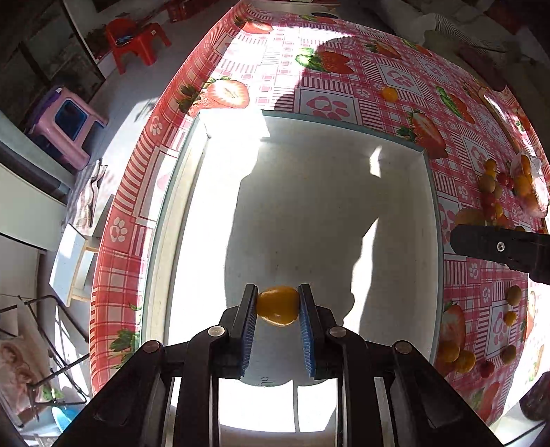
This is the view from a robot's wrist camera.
Out of the surface at [245, 132] and the surface at [350, 270], closest to the camera is the surface at [350, 270].
The picture puts the surface at [124, 329] at a depth of 12 cm.
From the viewpoint of this photo, the surface at [208, 293] is 15 cm away.
In the real scene, the surface at [395, 173] and the surface at [350, 270] are separated by 11 cm, point to point.
The Euclidean distance from the surface at [398, 147] to the surface at [245, 132] measures 14 cm.
The distance from the camera to the surface at [314, 57] is 25 cm.
The surface at [395, 173] sits 18 cm from the camera.
The estimated depth of the surface at [398, 147] from the camera is 17 cm.
